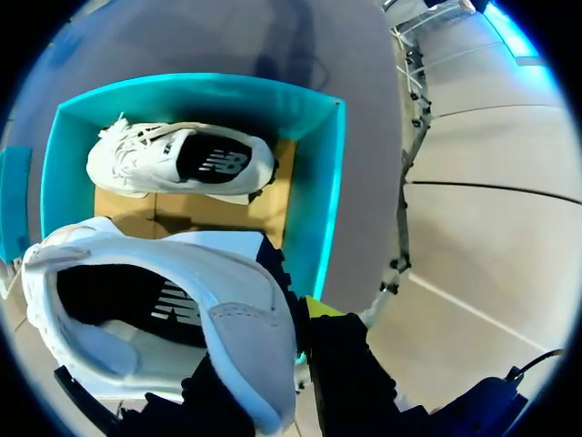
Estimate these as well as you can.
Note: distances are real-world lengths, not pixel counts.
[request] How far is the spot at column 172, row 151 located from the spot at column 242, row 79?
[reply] 9.0cm
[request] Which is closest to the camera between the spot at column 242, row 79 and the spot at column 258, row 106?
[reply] the spot at column 242, row 79
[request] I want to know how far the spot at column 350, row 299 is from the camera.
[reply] 36.9cm
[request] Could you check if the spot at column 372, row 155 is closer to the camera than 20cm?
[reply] no
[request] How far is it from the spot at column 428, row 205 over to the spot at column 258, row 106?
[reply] 122.4cm
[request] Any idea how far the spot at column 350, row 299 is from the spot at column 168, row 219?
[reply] 37.3cm
